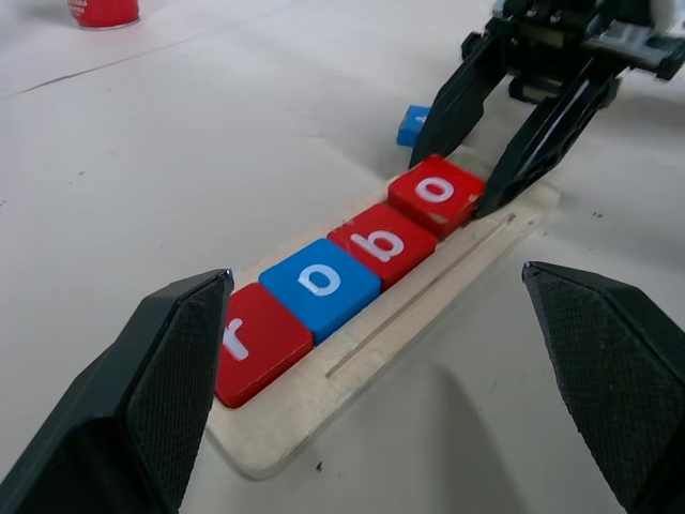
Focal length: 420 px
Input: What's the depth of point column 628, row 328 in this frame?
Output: 6.6 cm
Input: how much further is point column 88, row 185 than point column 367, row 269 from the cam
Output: 4.9 cm
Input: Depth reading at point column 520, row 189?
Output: 16.7 cm
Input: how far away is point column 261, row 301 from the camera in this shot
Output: 13.4 cm
